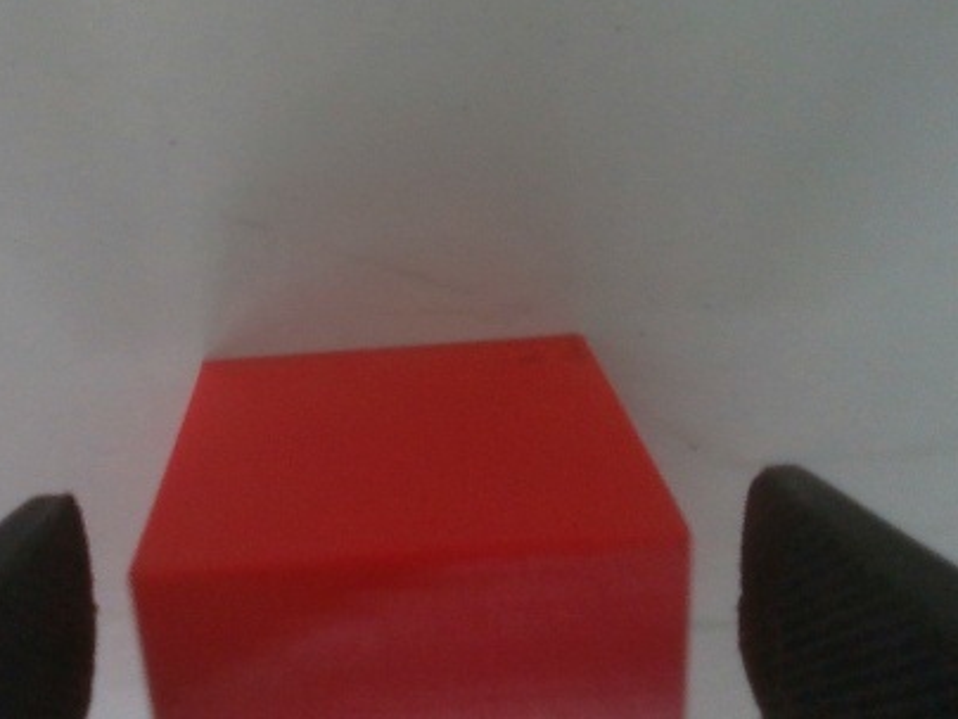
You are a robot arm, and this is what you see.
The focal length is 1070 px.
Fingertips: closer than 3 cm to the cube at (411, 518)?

Yes

